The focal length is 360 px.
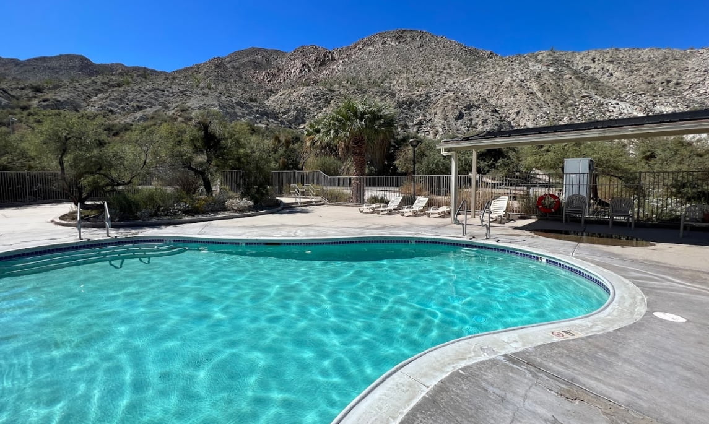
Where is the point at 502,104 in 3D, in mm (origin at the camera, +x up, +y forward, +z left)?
(14007, 47344, -19351)

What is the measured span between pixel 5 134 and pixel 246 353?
88.8 feet

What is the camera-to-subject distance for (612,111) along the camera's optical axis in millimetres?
39812

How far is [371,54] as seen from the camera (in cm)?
7906

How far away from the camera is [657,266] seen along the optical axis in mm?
6234

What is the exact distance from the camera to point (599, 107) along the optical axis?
40625mm

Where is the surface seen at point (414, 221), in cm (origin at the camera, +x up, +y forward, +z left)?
(-35, 1272, -211)

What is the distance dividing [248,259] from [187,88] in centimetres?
4967

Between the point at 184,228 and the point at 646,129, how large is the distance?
41.6ft

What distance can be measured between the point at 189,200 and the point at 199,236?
4954 millimetres

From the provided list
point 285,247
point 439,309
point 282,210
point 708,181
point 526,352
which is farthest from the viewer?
point 282,210

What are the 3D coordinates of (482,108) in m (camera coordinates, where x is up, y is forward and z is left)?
(13.56, 47.19, -16.71)

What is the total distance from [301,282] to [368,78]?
2404 inches

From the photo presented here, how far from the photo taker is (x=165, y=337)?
4.77m

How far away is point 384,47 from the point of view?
258 ft

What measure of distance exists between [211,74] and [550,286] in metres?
72.9

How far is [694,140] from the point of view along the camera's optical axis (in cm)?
2523

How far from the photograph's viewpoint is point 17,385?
12.0 ft

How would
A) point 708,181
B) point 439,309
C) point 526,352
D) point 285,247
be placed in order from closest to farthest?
point 526,352, point 439,309, point 285,247, point 708,181

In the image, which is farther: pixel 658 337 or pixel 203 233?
pixel 203 233

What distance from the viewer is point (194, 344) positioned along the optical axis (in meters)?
4.60

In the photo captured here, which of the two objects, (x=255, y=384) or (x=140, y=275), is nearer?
(x=255, y=384)

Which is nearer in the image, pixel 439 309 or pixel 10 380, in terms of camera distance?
pixel 10 380
